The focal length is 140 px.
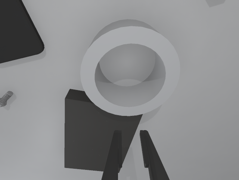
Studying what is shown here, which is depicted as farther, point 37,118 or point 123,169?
point 123,169

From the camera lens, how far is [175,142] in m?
0.287

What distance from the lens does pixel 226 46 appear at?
7.18 inches

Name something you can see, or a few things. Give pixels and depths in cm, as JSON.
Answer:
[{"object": "bolt", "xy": [5, 98], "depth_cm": 21.0}, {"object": "box", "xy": [93, 132], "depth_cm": 22.9}]

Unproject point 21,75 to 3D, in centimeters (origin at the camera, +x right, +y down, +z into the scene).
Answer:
(-14.0, -2.0, 20.0)

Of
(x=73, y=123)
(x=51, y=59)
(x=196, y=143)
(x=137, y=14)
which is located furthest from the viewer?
(x=196, y=143)

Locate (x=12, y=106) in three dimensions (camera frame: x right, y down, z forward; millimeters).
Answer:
(-173, 26, 229)

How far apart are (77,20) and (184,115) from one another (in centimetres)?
22.2

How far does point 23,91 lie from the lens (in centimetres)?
21.4

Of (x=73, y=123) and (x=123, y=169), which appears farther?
(x=123, y=169)

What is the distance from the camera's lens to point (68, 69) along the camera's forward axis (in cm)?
19.6

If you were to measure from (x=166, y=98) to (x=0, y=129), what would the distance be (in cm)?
29.5

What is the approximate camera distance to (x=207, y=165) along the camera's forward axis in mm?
336

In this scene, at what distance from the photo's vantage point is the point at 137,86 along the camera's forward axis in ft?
0.675

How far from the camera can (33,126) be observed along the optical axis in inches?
10.04

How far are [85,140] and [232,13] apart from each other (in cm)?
26.6

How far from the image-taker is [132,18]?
0.163 m

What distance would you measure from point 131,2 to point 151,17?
2.8cm
